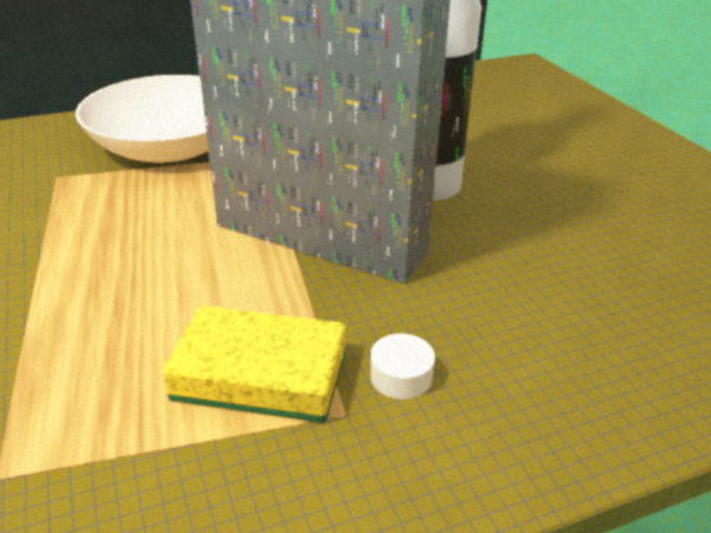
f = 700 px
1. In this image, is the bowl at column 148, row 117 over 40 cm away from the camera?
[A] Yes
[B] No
A
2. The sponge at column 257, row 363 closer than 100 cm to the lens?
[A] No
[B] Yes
B
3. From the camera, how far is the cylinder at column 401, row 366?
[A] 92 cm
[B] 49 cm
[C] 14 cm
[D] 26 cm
B
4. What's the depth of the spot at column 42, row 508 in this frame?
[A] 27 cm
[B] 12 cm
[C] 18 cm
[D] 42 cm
D
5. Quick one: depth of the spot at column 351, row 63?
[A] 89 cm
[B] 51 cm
B
